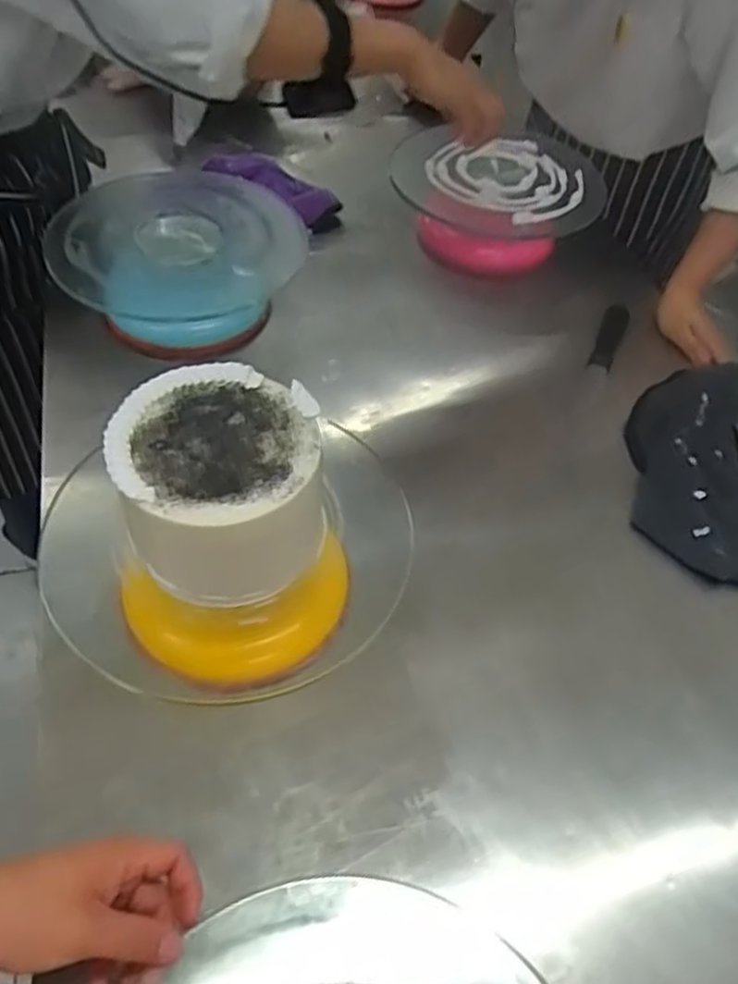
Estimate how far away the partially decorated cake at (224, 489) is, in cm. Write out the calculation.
Endpoints: (215, 363), (215, 606)
True span ~ 18.3 cm
Apparent span = 606 - 363 = 243 px
Focal length ~ 730 px
Depth = focal length * true span / apparent span = 730 * 18.3 / 243 = 55.0 cm
